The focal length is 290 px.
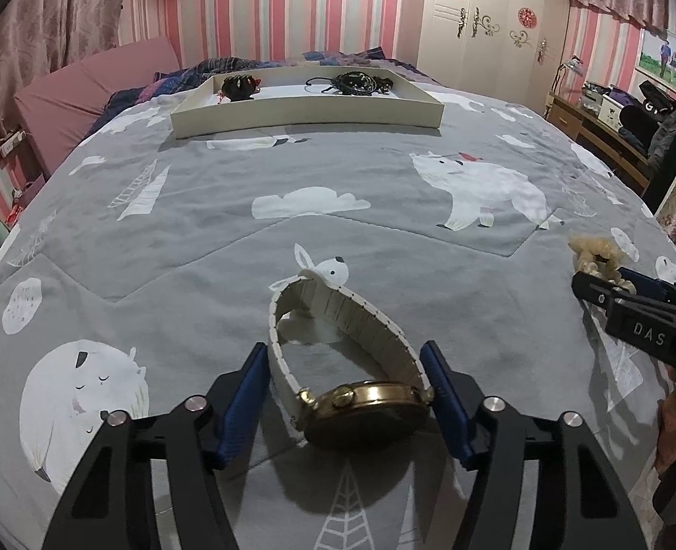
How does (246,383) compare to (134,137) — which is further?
(134,137)

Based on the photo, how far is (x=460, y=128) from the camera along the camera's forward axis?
337 mm

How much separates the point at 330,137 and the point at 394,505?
30.0 centimetres

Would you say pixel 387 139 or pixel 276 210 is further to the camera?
pixel 387 139

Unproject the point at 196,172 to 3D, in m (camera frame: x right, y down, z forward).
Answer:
(-0.127, -0.092, 0.226)

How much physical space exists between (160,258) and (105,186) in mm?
162

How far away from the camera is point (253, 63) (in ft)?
4.529

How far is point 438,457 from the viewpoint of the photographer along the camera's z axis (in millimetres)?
95

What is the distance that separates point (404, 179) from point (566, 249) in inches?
6.05

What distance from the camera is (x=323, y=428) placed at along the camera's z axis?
8.3cm

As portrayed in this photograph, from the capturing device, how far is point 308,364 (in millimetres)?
123

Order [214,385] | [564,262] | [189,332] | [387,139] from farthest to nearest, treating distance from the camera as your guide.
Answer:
[387,139]
[564,262]
[189,332]
[214,385]

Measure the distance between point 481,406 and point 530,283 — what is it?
0.130 meters

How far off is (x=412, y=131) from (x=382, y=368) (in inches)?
11.23

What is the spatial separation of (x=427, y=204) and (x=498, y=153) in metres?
0.186

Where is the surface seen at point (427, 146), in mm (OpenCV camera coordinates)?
(95, -137, 277)

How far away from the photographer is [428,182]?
227 mm

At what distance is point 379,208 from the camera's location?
0.650 feet

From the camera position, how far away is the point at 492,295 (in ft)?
0.499

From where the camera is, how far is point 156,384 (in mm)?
108

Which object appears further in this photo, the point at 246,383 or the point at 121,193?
the point at 121,193

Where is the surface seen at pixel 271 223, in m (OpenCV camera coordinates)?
(-0.043, -0.033, 0.182)

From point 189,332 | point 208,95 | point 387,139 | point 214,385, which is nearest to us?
point 214,385
